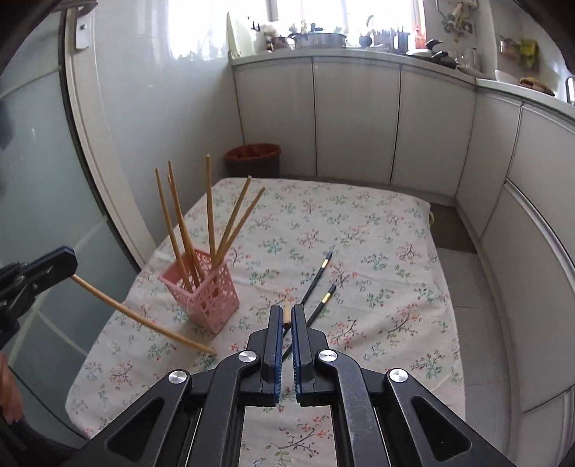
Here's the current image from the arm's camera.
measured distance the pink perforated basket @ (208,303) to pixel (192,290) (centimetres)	5
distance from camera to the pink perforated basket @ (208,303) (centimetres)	28
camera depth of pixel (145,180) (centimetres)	59
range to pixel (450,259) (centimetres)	78
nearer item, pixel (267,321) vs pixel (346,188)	pixel (267,321)
